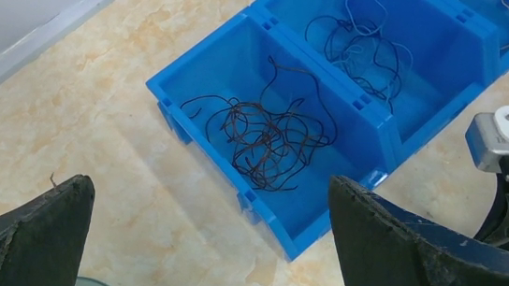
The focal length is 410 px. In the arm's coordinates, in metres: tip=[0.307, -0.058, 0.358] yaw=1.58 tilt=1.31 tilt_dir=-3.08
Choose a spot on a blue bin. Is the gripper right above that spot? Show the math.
Blue bin: pixel (225, 68)
Going straight down, the gripper lands at: (269, 279)
Error right in the image ≈ -0.036 m
Error up in the image ≈ 0.244 m
Image right, in the arm's axes = (cos(yaw), sin(yaw)) = (cos(1.58), sin(1.58)) = (-0.009, 1.000)
Image up, in the arm's axes = (-sin(yaw), cos(yaw)) = (-1.000, -0.009)
Move = error right × image right + error up × image up = -0.036 × (-0.009, 1.000) + 0.244 × (-1.000, -0.009) = (-0.244, -0.038) m
Goal = tip + move = (0.307, -0.058) + (-0.244, -0.038) = (0.063, -0.096) m
Length of the move = √((-0.244)² + (-0.038)²) = 0.247 m
Lined up (within 0.02 m)? 0.247 ≥ 0.02, so no
